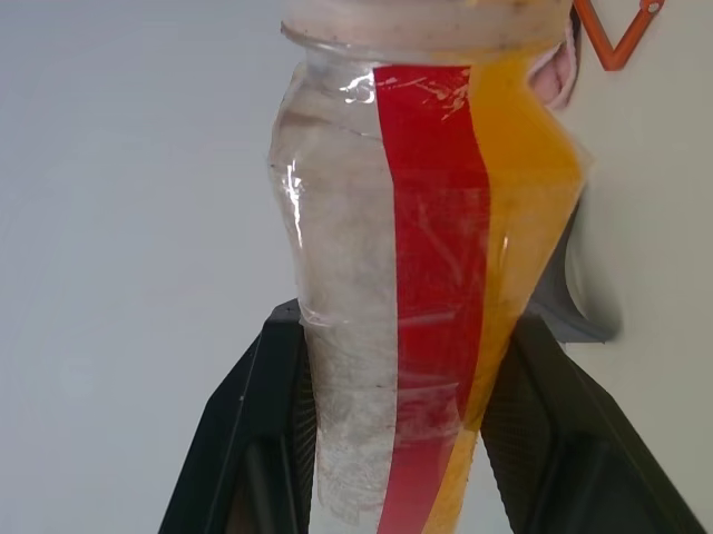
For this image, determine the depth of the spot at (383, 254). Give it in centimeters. 6.2 centimeters.
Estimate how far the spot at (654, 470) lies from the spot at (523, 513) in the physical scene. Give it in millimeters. 20 millimeters.
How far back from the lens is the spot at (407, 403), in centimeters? 7.5 centimeters.
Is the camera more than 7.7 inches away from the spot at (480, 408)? No.
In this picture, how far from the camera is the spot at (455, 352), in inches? 2.7 inches.
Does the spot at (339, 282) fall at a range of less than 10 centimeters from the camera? Yes.
